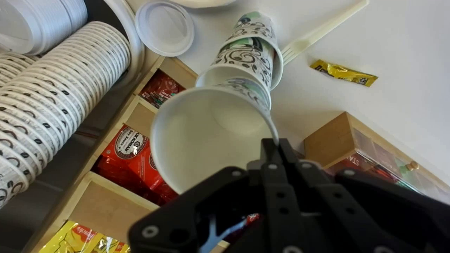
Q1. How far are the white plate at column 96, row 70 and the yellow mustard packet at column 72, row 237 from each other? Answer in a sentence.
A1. It's about 22 cm.

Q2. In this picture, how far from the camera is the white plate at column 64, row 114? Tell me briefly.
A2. 31 cm from the camera.

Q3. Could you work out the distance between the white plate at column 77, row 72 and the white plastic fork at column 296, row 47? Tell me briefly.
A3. Roughly 32 cm.

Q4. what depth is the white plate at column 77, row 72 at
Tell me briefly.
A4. 34 cm.

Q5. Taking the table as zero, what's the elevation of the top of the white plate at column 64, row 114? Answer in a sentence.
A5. It reaches 20 cm.

